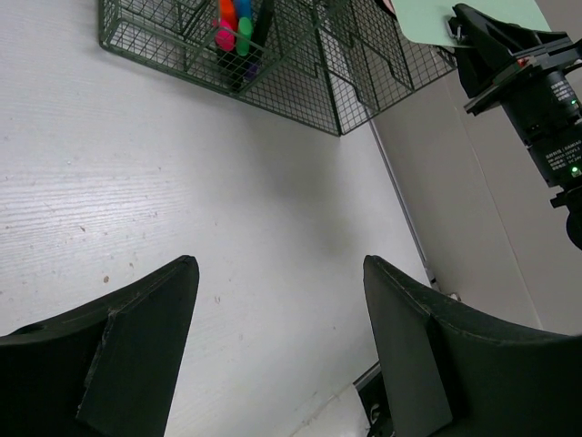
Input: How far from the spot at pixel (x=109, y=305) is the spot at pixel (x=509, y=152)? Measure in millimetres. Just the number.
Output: 703
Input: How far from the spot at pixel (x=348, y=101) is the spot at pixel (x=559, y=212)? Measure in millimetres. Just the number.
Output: 417
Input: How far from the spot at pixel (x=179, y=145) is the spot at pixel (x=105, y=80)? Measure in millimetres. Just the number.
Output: 91
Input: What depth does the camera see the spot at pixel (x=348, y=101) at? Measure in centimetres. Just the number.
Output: 69.1
